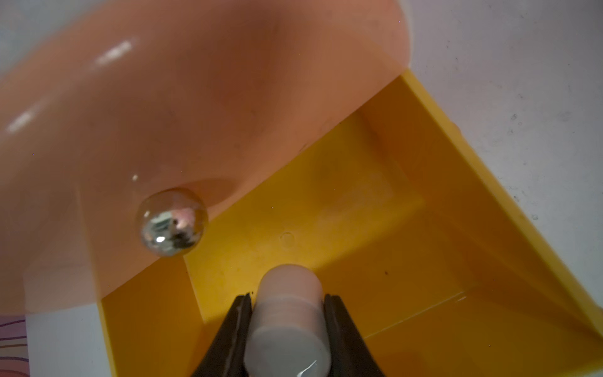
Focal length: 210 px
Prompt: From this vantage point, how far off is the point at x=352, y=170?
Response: 0.191 meters.

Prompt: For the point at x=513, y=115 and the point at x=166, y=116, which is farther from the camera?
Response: The point at x=513, y=115.

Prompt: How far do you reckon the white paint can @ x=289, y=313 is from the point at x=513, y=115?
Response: 0.302 meters.

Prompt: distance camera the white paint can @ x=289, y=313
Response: 0.072 meters.

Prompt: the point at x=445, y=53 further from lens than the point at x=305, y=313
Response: Yes.

